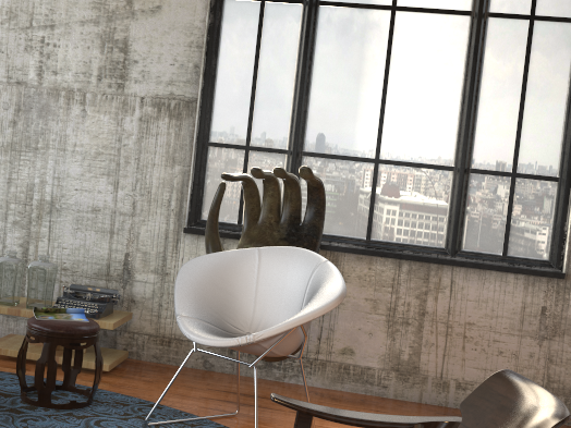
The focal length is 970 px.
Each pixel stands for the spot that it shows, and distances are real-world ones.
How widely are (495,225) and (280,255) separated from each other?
1.78 m

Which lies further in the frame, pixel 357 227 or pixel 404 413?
pixel 357 227

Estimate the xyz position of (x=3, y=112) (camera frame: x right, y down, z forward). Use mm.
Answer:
(-2036, -733, 6810)

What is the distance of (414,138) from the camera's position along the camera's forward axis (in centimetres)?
662

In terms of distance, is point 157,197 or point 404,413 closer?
point 404,413

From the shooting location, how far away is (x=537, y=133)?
6538 mm

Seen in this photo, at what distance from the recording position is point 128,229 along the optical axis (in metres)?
6.75

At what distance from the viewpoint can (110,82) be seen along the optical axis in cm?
672

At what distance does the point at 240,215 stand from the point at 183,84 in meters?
0.99

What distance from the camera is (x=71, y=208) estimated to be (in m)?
6.79

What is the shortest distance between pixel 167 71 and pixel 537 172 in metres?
2.57

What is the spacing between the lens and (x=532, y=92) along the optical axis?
6531 mm

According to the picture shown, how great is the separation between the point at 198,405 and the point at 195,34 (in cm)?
254

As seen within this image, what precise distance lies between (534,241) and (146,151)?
8.76ft

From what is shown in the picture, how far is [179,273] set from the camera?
544cm

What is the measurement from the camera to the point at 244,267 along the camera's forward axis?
553 cm

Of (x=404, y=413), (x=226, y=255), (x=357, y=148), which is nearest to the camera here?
(x=226, y=255)

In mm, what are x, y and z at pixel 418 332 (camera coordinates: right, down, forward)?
(875, 786, 6576)

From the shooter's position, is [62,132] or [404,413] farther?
[62,132]

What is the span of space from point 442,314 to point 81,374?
7.90ft

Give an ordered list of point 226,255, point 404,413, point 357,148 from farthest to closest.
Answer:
1. point 357,148
2. point 404,413
3. point 226,255

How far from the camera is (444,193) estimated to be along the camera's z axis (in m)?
6.62

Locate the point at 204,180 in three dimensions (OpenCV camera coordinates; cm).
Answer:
(-57, -24, 678)
